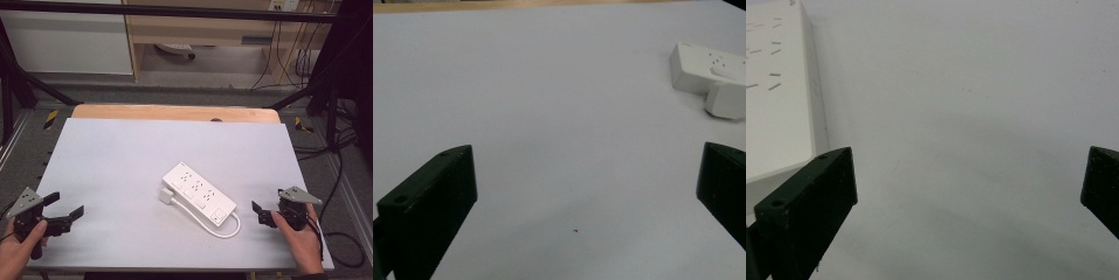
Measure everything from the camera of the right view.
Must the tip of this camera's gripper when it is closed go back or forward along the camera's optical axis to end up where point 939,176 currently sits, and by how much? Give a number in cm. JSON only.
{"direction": "forward", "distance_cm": 3.3}

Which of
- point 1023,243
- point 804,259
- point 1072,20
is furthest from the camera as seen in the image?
point 1072,20

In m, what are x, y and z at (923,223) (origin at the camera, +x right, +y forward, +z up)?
(-0.004, 0.128, -0.042)

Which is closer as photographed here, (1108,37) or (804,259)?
(804,259)

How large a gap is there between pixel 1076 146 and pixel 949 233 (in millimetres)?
95

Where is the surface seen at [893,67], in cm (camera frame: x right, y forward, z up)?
(-3.3, 21.4, 6.1)

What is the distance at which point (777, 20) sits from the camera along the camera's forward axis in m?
0.225

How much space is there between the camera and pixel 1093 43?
8.80 inches

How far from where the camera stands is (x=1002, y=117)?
0.561 feet

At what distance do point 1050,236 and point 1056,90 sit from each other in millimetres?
113

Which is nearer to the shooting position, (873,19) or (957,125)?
(957,125)

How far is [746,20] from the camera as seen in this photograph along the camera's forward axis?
22.8 cm

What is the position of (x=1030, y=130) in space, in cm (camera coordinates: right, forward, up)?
(6.3, 16.2, 0.6)

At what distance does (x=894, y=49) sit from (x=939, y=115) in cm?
9.5

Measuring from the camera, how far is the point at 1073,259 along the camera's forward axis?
0.112 metres

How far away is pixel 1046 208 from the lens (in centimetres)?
12.8

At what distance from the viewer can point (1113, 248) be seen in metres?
0.114

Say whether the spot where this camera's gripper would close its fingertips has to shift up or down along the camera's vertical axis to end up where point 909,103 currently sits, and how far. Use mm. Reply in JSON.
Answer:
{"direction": "up", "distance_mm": 33}

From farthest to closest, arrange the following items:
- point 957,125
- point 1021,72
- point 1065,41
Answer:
1. point 1065,41
2. point 1021,72
3. point 957,125

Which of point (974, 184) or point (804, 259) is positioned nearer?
point (804, 259)

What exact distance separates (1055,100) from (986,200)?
96mm

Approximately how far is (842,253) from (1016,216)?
0.285ft

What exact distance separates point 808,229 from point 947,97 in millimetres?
138

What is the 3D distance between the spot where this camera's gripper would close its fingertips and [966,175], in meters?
0.035

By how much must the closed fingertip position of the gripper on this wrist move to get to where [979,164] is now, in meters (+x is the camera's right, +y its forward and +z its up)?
(0.013, 0.035, -0.008)

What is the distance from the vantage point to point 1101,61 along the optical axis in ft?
0.676

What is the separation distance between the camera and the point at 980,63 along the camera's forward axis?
211 mm
